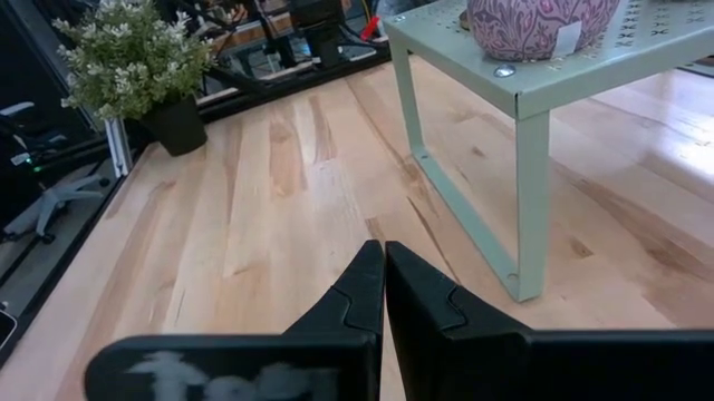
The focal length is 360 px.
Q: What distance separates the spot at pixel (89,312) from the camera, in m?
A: roughly 0.317 m
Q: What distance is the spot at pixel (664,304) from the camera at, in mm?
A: roughly 196 mm
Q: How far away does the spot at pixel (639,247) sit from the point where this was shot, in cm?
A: roughly 22.7 cm
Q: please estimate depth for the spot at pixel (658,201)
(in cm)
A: roughly 25.1 cm
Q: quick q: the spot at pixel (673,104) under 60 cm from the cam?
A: yes
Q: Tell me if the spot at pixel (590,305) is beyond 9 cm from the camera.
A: yes
